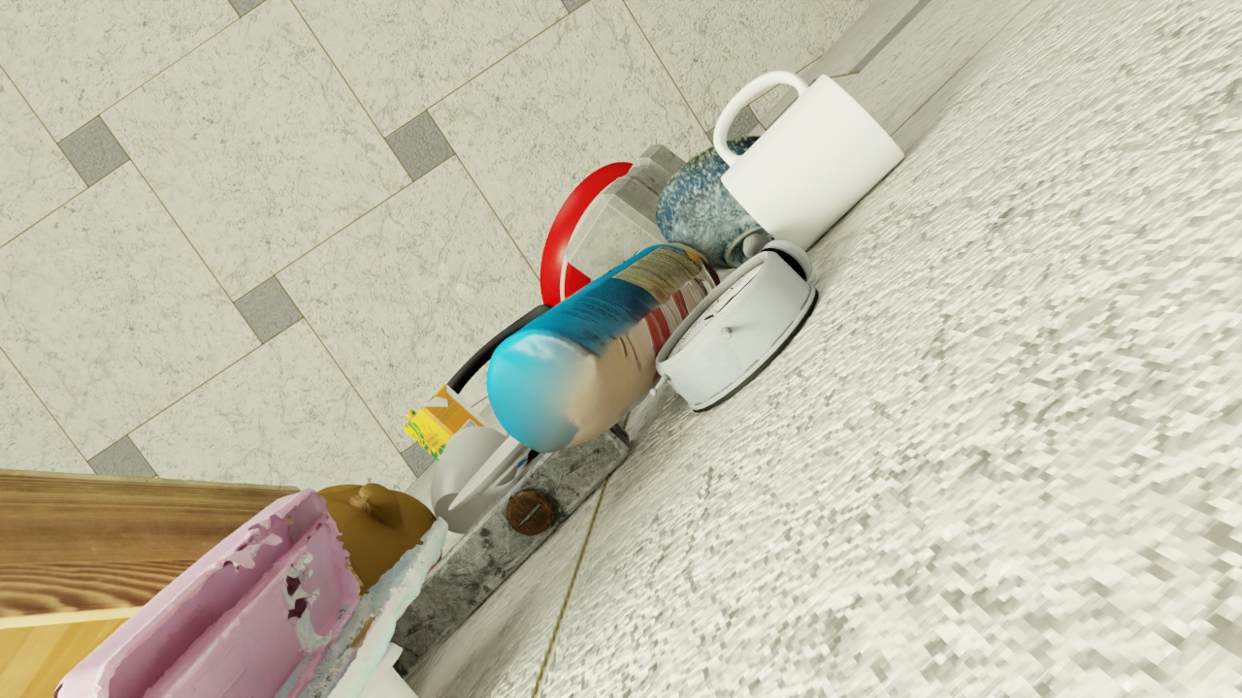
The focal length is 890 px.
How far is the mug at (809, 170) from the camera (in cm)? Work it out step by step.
Edges: (740, 90), (852, 207)
Actual span ≈ 10.6 cm
Apparent span = √((852 − 740)² + (207 − 90)²) = 162 px
Depth = focal length × actual span / apparent span = 890 × 10.6 / 162 = 58.2 cm
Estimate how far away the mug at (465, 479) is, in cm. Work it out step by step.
Edges: (515, 440), (448, 528)
Actual span ≈ 10.0 cm
Apparent span = √((515 − 448)² + (528 − 440)²) = 111 px
Depth = focal length × actual span / apparent span = 890 × 10.0 / 111 = 80.2 cm
